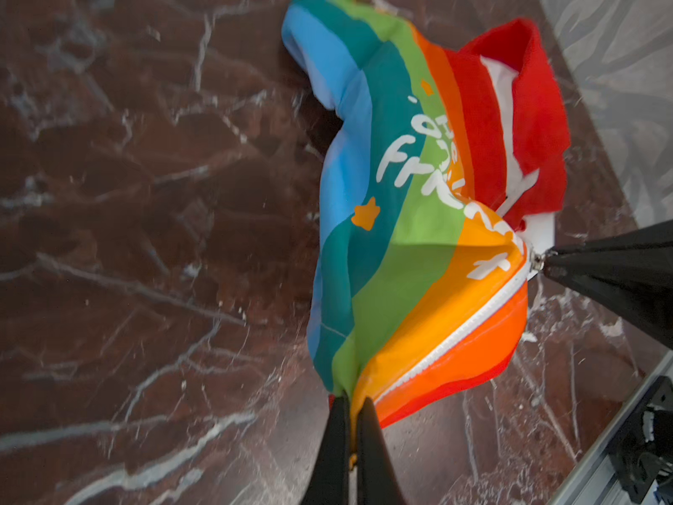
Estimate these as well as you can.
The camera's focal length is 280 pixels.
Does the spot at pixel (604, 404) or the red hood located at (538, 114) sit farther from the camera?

the spot at pixel (604, 404)

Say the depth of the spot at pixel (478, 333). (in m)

0.129 metres

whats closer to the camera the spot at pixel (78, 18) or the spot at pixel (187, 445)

the spot at pixel (187, 445)

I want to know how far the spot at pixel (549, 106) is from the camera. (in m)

0.282 metres

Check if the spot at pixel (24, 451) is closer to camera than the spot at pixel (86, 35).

yes

